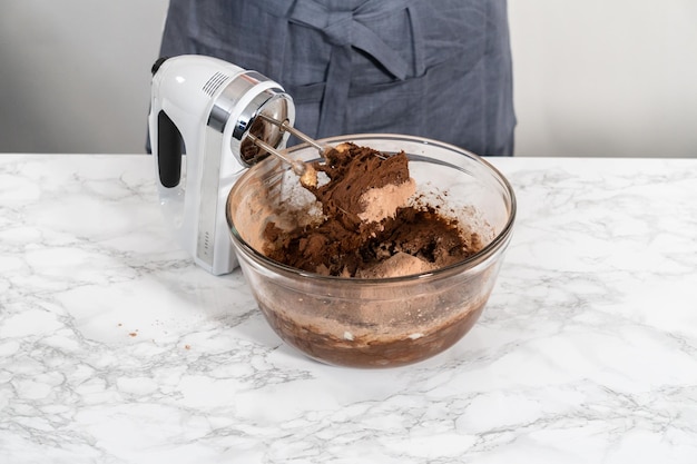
The overall length of the bowl rim works out to 25.1 centimetres.
The true width of the glass mixing bowl located at (380,300) is 23.4 centimetres.
The longest measurement of the chocolate batter is around 19.8 centimetres.
Side to side, the width of the hand mixer handle is about 2.5 centimetres.
